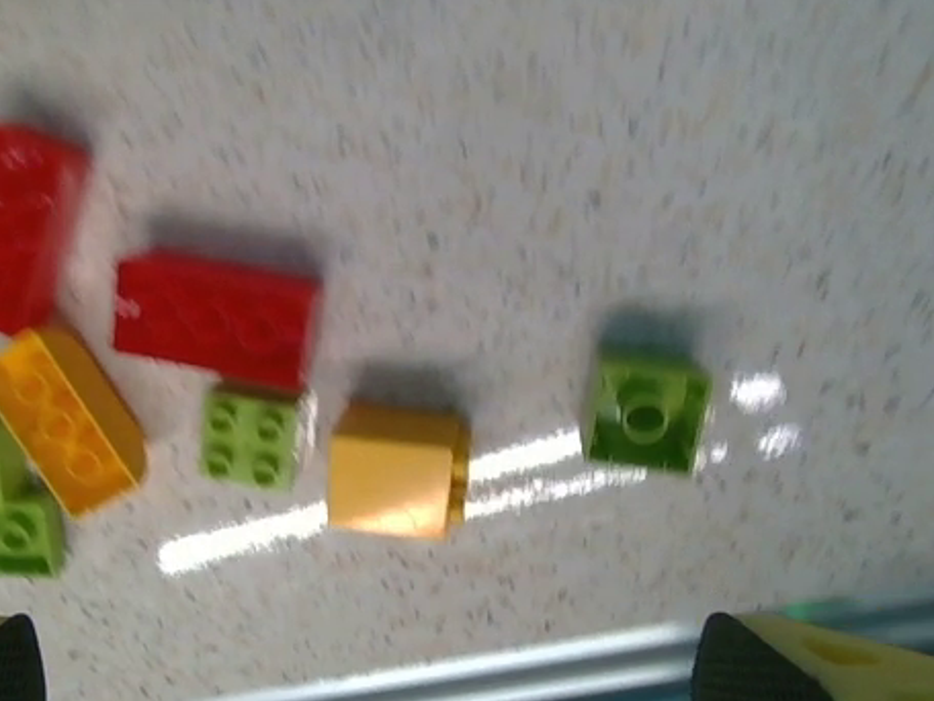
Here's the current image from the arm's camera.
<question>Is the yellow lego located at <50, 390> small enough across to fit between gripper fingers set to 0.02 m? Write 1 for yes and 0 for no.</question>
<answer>0</answer>
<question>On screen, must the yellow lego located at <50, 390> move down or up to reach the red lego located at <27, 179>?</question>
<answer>Up</answer>
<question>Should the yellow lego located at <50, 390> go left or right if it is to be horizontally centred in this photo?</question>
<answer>Right</answer>
